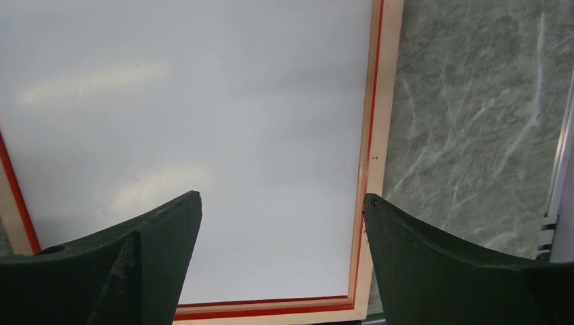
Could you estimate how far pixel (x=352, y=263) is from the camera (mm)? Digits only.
317
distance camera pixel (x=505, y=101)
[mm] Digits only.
277
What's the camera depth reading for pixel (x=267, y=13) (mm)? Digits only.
234
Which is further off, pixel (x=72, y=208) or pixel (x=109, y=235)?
pixel (x=72, y=208)
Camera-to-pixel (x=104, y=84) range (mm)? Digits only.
240
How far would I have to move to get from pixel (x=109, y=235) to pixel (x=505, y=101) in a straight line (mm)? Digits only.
329
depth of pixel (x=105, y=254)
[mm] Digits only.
73
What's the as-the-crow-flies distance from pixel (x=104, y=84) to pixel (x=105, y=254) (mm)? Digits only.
217
